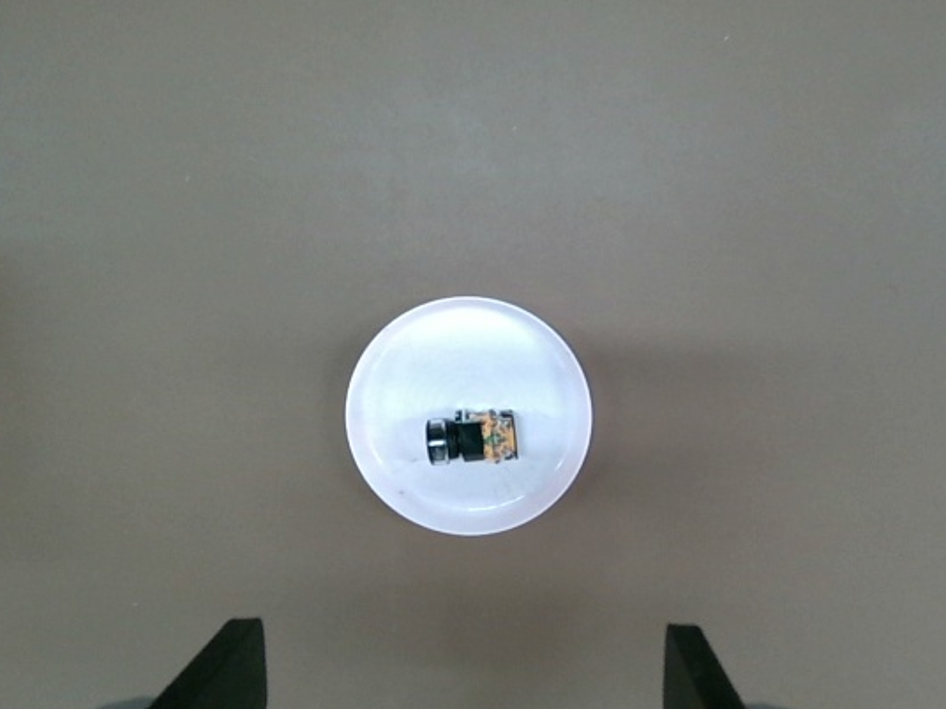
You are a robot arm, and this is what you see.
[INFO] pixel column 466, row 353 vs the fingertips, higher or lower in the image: higher
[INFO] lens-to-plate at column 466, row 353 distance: 52.1 cm
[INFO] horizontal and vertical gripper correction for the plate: 2.3 cm to the left; 4.7 cm up
